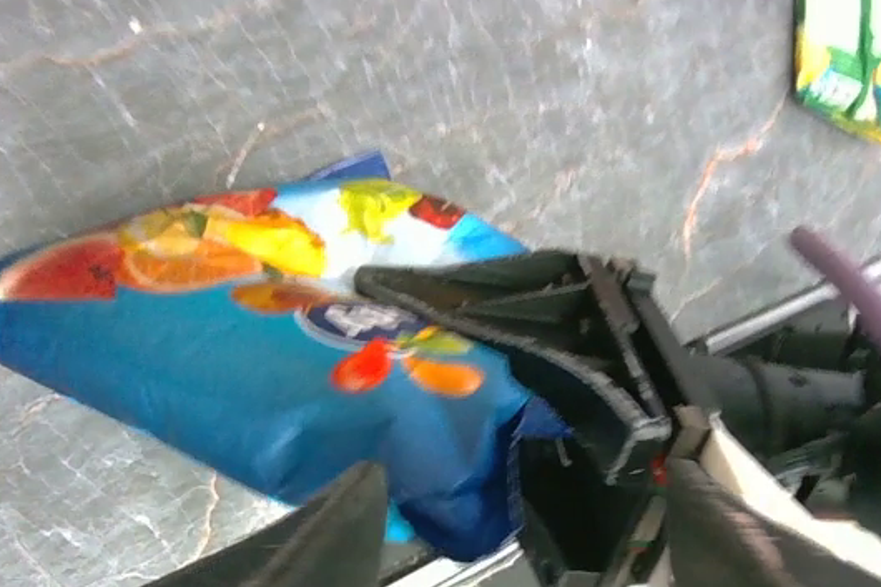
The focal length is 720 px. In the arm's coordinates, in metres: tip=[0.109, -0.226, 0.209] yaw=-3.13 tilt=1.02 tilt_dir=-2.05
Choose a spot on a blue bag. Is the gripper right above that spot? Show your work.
Blue bag: at (180, 316)
Where the gripper would land: (238, 421)
Error right in the picture ≈ -0.041 m
Error up in the picture ≈ 0.038 m
Picture right, in the arm's axes = (cos(yaw), sin(yaw)) = (cos(-3.13), sin(-3.13)) = (-1.000, -0.012)
Picture up, in the arm's axes = (-sin(yaw), cos(yaw)) = (0.012, -1.000)
Move = error right · picture right + error up · picture up = -0.041 · (-1.000, -0.012) + 0.038 · (0.012, -1.000) = (0.041, -0.038) m
New position = tip + move = (0.109, -0.226) + (0.041, -0.038) = (0.150, -0.264) m
Distance to move = √(0.041² + (-0.038)²) = 0.056 m
Lined up (within 0.02 m)? 0.056 ≥ 0.02, so no
